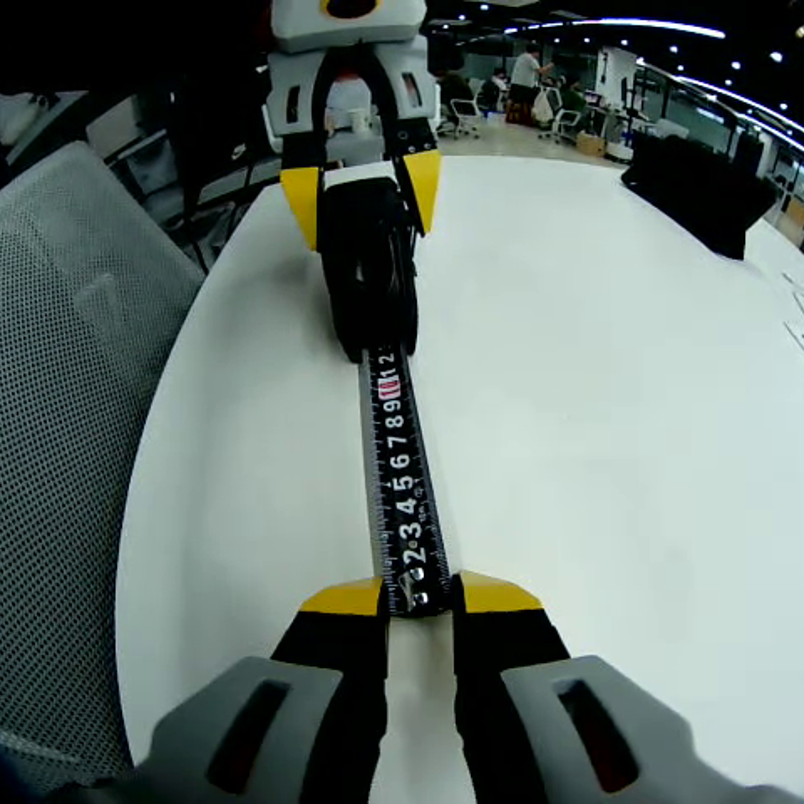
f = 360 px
[request] Can you estimate how wide the tape measure at (406, 531) actually is?
[reply] 1.0 inches
[request] How far away from the viewer does the tape measure at (406, 531) sit?
[reply] 5.1 inches
